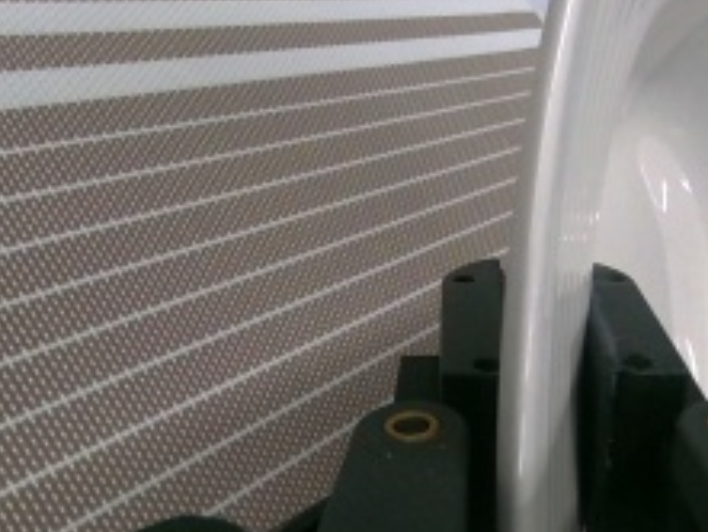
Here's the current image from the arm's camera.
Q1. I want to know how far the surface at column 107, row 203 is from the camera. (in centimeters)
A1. Roughly 19.5 centimeters

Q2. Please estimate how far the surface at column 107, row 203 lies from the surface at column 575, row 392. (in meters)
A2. Roughly 0.147 meters

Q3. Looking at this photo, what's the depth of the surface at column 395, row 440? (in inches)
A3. Roughly 2.9 inches

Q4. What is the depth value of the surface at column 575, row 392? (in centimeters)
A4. Roughly 8.3 centimeters

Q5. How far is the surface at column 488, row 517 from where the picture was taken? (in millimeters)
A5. Roughly 78 millimeters

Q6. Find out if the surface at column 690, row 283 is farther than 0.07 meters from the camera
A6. Yes

